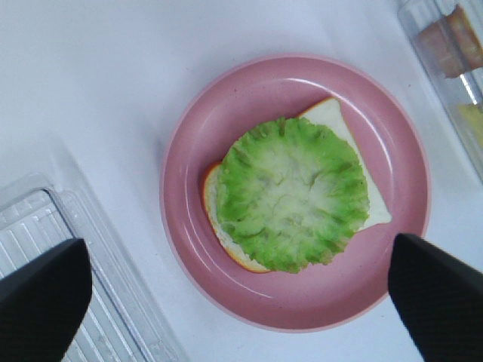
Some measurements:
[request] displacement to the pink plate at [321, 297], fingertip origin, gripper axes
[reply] right by 6.7 cm, down by 13.5 cm, forward by 14.2 cm
